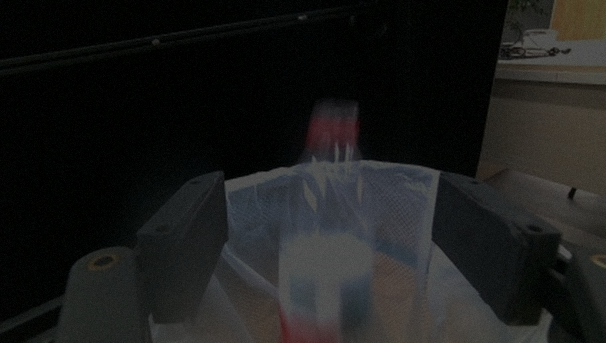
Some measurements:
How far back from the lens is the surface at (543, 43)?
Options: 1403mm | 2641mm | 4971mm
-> 1403mm
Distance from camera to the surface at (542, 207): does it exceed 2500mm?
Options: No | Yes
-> No
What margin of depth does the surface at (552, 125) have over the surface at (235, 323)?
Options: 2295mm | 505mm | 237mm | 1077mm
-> 1077mm
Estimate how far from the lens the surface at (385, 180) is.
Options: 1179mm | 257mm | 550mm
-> 257mm
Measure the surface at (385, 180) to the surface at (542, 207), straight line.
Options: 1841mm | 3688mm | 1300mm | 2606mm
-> 1841mm
